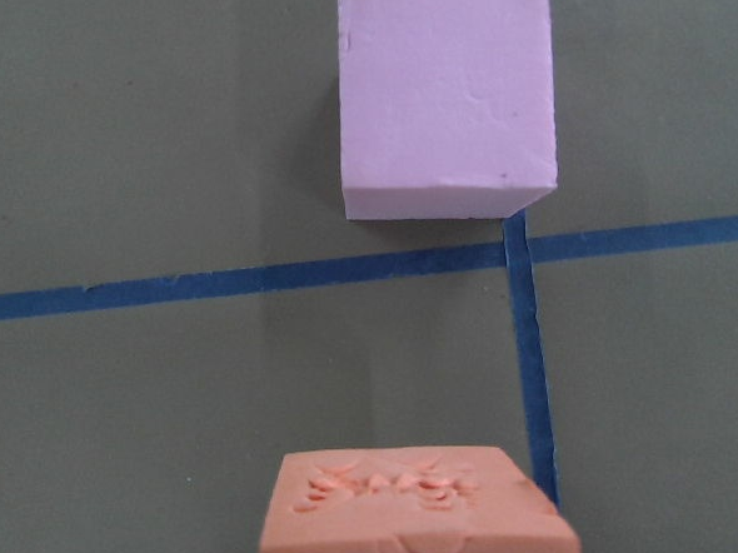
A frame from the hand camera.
The camera sees point (x=563, y=469) at a depth of 213 mm.
The depth of point (x=109, y=335) is 213 mm.
Of point (x=617, y=45) and point (x=490, y=165), the lower depth value goes to point (x=490, y=165).
A straight line from point (x=617, y=45) to point (x=313, y=51) would be 114 mm long.
The camera is separated from point (x=623, y=220) by 215 mm.
Measured from the camera, point (x=313, y=51) is 216 mm away.
The z-distance from the camera to point (x=626, y=330) is 213 mm.
